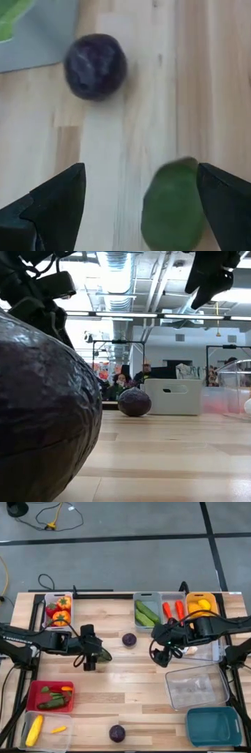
Are my finger tips less than 3.6 centimetres off from the small green vegetable seen at (173,209)? Return a boolean.
false
